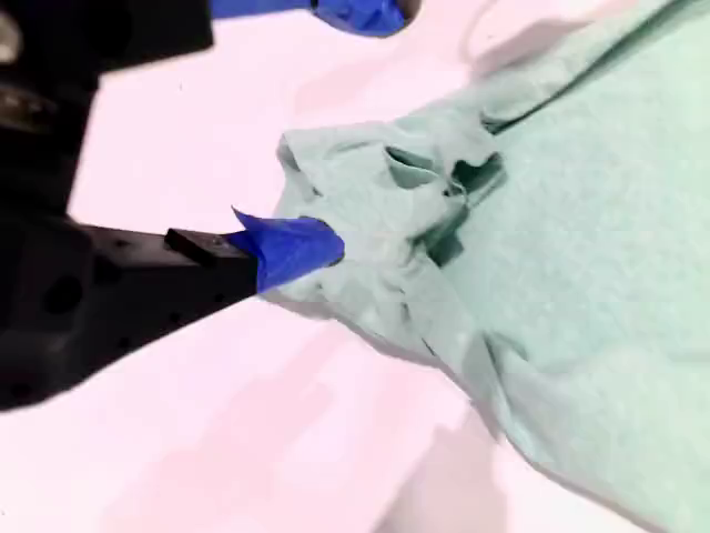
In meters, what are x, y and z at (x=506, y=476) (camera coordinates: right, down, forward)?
(0.040, 0.076, 0.152)

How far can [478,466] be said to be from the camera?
0.158 metres

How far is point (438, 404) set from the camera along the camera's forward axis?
17.2 centimetres

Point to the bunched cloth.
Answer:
(577,254)

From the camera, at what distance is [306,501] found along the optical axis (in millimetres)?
192

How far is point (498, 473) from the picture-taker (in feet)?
0.504

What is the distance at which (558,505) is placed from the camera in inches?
5.57

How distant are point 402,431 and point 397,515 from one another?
0.096ft

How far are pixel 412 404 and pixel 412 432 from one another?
0.010 metres

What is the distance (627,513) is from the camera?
0.427ft

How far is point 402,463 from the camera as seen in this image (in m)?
0.174

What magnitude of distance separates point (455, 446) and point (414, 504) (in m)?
0.026

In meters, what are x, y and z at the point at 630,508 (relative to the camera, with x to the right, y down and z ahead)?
(0.066, 0.073, 0.129)

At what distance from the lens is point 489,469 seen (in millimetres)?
156
